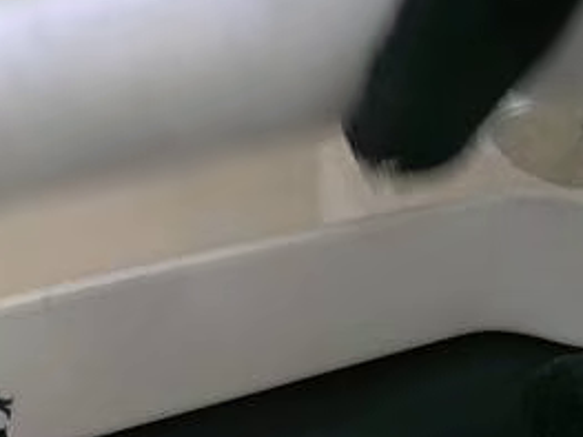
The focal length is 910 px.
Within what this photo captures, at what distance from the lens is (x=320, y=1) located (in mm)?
154

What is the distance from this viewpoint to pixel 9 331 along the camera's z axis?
150 mm

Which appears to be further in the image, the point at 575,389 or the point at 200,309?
the point at 200,309

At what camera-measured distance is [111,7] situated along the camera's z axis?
0.499 ft

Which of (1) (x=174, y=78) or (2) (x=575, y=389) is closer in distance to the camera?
(2) (x=575, y=389)

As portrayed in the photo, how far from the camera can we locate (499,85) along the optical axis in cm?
14.9

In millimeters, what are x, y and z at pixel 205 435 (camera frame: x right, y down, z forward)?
(-17, 44, 179)

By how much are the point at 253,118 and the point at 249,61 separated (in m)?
0.011

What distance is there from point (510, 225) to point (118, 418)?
0.087 meters

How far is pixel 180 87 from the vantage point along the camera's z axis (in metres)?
0.152

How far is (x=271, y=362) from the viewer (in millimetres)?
181

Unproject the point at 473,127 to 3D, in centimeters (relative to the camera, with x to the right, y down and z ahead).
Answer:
(2.9, -1.5, 15.5)

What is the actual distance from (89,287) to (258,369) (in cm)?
4.3

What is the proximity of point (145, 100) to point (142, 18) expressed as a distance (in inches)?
0.52

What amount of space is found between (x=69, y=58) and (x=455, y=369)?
0.339ft

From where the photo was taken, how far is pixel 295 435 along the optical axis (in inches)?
7.12

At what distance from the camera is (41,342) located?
15.4 centimetres

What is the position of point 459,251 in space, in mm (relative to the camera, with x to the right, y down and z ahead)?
(33, 7, 186)

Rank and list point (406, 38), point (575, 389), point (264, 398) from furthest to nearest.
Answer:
point (264, 398) > point (406, 38) > point (575, 389)

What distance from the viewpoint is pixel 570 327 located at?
19.8 centimetres

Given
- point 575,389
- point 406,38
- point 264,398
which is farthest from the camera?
point 264,398

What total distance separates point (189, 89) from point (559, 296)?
0.299 ft

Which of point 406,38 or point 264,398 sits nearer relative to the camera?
point 406,38
